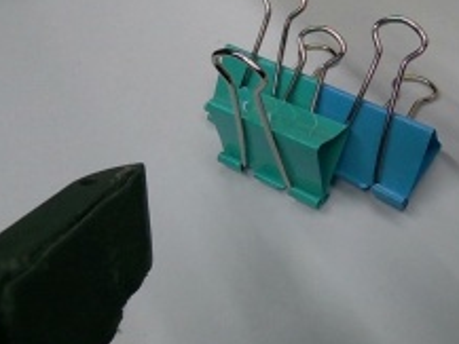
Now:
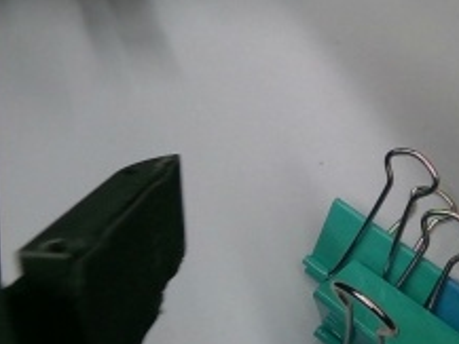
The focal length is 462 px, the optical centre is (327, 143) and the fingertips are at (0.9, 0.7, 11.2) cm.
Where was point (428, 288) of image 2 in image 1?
[308, 95]
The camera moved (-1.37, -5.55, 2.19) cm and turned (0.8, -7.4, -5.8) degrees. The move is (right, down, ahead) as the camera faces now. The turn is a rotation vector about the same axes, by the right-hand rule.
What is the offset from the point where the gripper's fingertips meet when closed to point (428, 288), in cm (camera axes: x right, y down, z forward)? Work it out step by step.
Same point in image 1: (308, 95)
Lens distortion: small
With the camera's turn undone = (308, 95) rotated by (-0.8, 7.4, 5.8) degrees = (372, 103)
Parallax in y = 103 − 288 = -185 px
Pixels from centre = 103 − 143 = -40 px
Depth = (focal length × move down − pixels from centre × move ahead) / parallax = (462 × (-5.55) − (-40) × 2.19) / (-185) = (-2564.1 − (-87.6)) / (-185) = -2476.5 / (-185) = 13.4 cm
Right of the camera = (x − centre x) × depth / focal length = (428 − 327) × 13.4 / 462 = 2.9 cm
Down from the camera = (y − centre y) × depth / focal length = (288 − 143) × 13.4 / 462 = 4.2 cm
From the fingertips = (right, down, depth) − fingertips = (2.9, 4.2, 13.4) − (0.9, 0.7, 11.2) = (2.0, 3.5, 2.2) cm
Between the fingers? no
